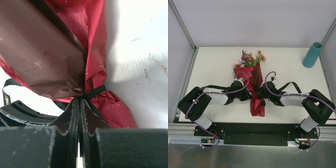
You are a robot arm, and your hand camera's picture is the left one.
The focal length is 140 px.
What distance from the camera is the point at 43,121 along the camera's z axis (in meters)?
0.174

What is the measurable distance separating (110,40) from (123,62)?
0.091 ft

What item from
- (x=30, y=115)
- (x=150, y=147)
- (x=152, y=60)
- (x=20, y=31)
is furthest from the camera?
(x=30, y=115)

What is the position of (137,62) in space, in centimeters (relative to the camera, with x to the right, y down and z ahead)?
(5.2, -2.1, 13.5)

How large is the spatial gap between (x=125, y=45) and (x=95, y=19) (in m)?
0.040

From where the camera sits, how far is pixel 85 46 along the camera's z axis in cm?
16.3

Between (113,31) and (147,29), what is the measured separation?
0.113 feet

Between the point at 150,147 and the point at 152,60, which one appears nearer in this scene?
the point at 150,147

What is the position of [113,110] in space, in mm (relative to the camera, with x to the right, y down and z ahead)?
(31, 28, 143)

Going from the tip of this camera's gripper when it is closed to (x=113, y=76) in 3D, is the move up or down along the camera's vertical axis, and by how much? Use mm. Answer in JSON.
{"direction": "up", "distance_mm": 29}

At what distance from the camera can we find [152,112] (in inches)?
5.35

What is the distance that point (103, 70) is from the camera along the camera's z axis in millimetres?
141

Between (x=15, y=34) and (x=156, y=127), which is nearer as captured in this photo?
(x=15, y=34)

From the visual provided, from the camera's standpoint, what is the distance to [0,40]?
10.6 cm

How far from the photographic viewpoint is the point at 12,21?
10.0cm

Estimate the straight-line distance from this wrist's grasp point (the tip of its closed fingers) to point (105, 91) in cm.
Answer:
3.1

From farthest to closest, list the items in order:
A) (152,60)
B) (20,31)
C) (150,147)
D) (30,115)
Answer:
(30,115), (152,60), (20,31), (150,147)

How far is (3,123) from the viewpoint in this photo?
15.8 cm

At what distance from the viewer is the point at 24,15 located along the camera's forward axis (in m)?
0.102

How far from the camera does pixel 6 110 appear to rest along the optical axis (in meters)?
0.165

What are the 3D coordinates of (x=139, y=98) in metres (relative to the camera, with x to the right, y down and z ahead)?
(0.058, 0.015, 0.142)

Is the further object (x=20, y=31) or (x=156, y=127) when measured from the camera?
(x=156, y=127)

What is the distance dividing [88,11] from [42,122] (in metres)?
0.137

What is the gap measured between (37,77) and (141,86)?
102 mm

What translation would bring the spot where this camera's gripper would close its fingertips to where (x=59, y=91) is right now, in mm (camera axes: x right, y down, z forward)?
(-20, -12, -8)

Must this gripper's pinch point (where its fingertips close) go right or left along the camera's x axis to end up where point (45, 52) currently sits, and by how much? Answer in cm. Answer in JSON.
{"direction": "left", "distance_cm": 2.7}

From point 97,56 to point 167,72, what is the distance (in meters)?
0.063
